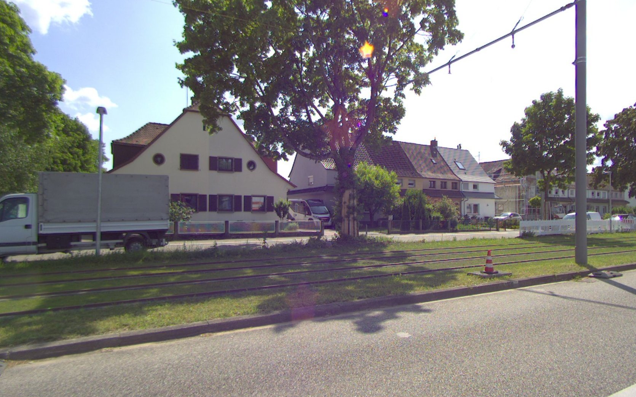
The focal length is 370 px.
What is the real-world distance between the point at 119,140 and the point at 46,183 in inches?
633

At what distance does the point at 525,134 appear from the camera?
976 inches

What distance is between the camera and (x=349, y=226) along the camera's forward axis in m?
17.7

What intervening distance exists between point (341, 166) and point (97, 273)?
11325mm

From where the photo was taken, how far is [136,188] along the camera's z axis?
1349cm

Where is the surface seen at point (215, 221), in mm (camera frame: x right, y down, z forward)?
(-7243, 1624, 27187)

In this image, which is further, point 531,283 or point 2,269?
point 2,269

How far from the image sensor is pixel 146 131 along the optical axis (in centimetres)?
2924

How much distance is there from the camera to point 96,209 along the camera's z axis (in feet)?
39.1

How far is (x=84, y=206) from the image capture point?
1275 cm

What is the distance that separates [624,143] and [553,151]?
1643cm

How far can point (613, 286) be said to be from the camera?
286 inches

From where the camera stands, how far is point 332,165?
60.2ft

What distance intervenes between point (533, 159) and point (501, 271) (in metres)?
19.7

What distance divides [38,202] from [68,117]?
3234cm

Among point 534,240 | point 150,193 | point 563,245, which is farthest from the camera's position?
point 534,240

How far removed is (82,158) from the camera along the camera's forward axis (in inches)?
1546

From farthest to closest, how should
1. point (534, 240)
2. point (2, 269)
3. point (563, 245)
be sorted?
point (534, 240) > point (563, 245) > point (2, 269)

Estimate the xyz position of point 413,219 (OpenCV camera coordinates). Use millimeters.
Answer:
(7947, 1637, 30575)

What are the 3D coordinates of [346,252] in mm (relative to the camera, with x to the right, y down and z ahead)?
(1048, 1915, 13720)

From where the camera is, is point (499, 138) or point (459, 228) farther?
point (459, 228)

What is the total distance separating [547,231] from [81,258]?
26.6m

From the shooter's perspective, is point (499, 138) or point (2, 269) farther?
point (499, 138)
